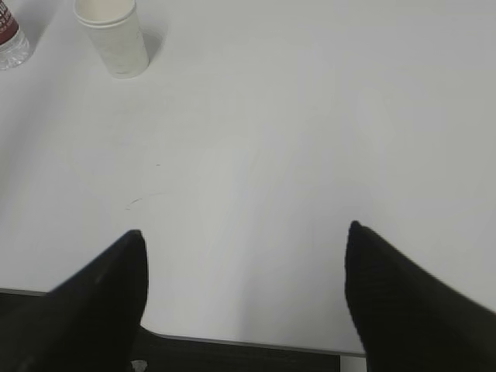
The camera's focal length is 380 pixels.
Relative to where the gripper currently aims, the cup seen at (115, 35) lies 134 mm left and 36 mm up.
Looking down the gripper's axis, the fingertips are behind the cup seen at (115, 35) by 340 mm.
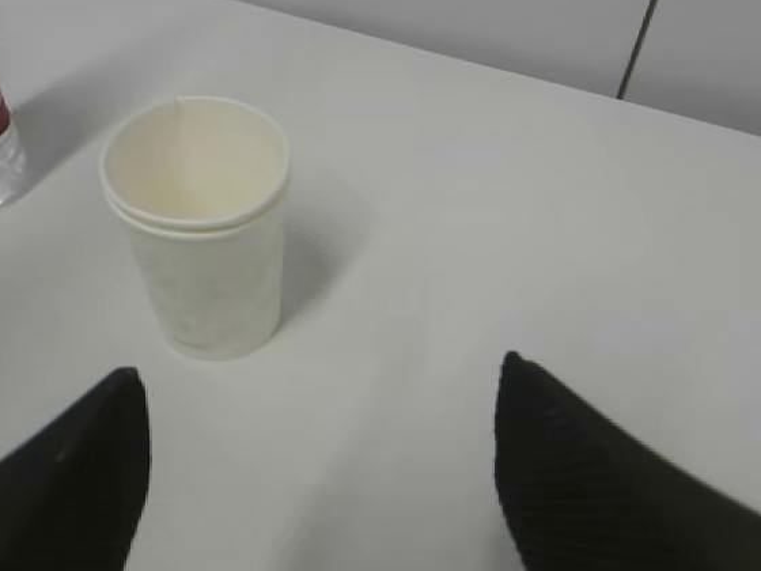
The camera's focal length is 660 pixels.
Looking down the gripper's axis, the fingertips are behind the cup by 97 mm.
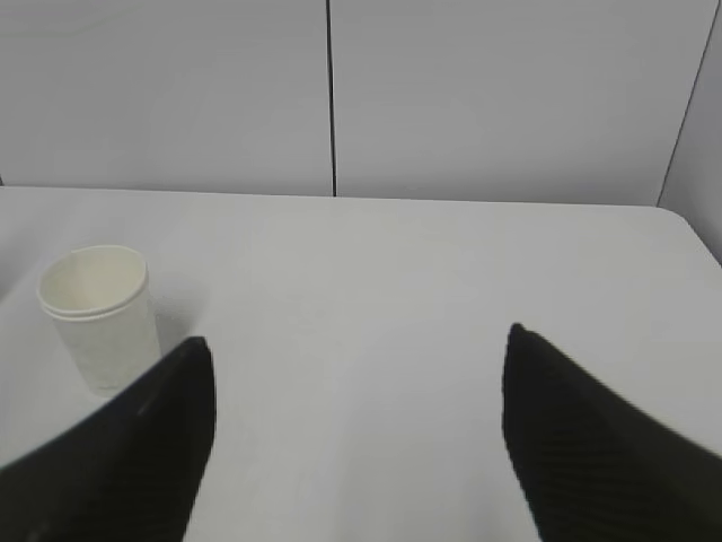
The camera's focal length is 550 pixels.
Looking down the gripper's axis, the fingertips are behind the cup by 196 mm.
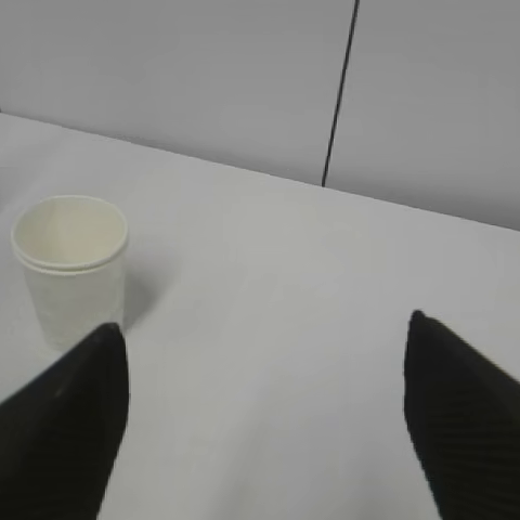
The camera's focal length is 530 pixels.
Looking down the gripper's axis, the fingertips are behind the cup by 166 mm.
